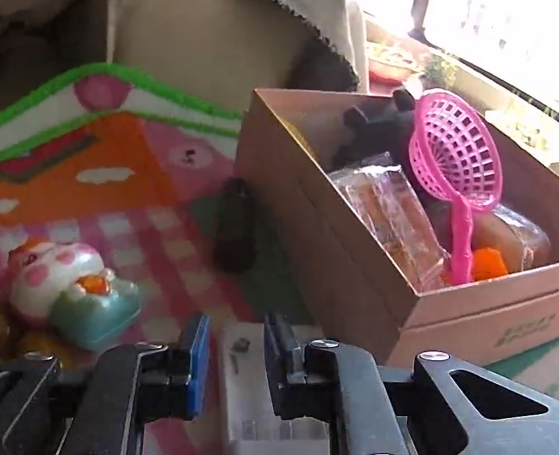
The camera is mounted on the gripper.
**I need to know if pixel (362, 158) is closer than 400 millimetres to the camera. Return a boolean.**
true

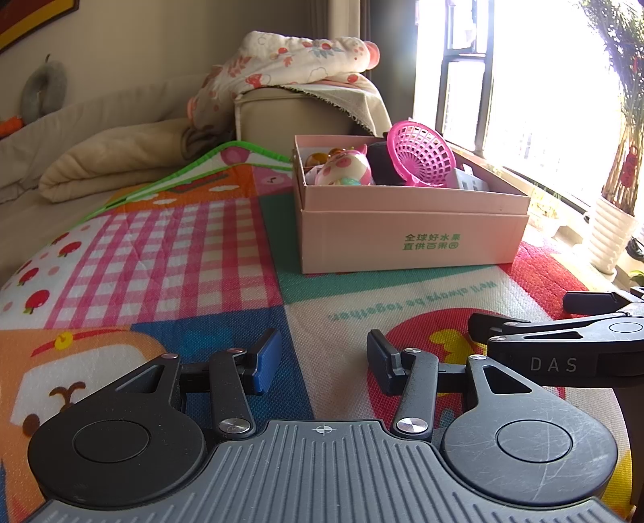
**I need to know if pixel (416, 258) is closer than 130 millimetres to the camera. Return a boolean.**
false

